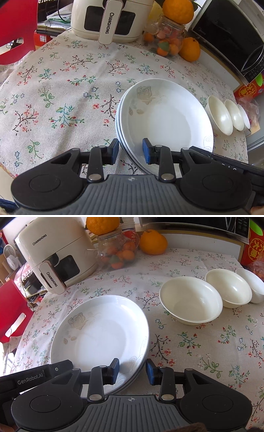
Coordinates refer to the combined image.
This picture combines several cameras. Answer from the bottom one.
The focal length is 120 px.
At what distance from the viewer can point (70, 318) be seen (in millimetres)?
194

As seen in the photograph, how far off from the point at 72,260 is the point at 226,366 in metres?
0.447

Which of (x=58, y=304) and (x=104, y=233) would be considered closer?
(x=104, y=233)

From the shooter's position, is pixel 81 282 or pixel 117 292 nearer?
pixel 117 292

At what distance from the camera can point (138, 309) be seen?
0.158m

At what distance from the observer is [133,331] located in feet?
0.554

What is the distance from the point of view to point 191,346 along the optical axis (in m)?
0.180

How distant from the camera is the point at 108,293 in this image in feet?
0.955

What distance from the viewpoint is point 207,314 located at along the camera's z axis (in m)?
0.198

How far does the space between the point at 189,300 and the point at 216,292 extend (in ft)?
0.205

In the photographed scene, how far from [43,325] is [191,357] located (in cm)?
37.7

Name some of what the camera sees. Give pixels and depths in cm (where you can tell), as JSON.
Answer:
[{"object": "loose orange", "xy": [153, 242], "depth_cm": 31.7}, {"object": "red chair", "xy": [11, 306]}, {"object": "cream air fryer", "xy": [54, 260], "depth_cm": 26.1}]

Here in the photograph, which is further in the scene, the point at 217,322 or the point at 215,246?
the point at 215,246

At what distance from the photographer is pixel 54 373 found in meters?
0.133

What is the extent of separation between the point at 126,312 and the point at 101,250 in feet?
0.828

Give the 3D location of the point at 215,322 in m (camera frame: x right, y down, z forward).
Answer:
(0.157, -0.017, 0.193)

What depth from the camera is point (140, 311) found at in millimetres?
156

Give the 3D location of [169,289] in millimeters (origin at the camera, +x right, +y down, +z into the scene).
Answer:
(71, -79, 215)
